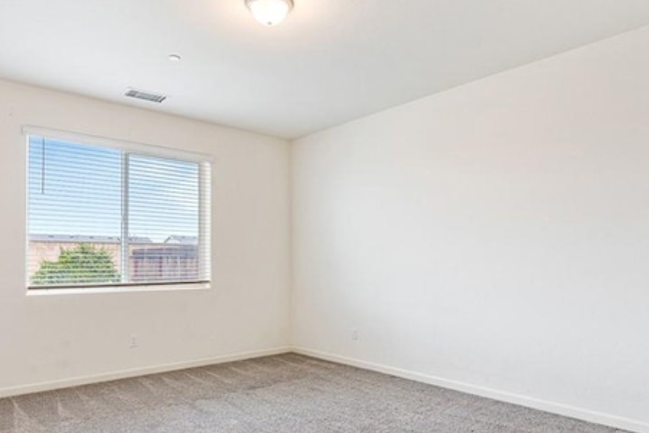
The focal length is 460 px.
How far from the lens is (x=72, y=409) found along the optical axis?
3340mm

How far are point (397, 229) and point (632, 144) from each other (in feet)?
6.59

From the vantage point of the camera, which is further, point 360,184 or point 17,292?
point 360,184

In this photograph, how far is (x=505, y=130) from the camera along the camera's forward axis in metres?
3.82

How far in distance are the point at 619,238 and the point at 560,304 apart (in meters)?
0.60

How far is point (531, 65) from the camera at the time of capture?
12.0ft

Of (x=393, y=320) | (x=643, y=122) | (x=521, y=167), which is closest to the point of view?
(x=643, y=122)

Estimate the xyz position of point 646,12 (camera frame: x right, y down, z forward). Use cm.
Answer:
(194, -123, 296)

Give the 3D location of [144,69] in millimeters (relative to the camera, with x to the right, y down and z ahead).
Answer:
(-1410, -1141, 3680)

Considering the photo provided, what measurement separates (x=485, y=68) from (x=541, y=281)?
1.70m

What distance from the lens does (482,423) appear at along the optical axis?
10.3 feet

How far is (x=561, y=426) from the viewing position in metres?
3.07

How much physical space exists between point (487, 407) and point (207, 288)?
2.97m

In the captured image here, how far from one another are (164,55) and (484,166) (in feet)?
8.70

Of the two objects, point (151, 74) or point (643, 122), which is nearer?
point (643, 122)

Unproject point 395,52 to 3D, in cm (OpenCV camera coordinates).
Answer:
(50, -117, 345)

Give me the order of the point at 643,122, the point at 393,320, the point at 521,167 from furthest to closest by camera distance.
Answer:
the point at 393,320 → the point at 521,167 → the point at 643,122

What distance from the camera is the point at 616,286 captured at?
3135 mm

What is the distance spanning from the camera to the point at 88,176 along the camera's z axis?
4.31 m

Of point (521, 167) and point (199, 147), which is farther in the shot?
point (199, 147)

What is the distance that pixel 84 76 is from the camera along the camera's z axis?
12.5 ft

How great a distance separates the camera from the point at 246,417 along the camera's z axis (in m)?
3.23

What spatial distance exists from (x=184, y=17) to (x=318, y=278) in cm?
320
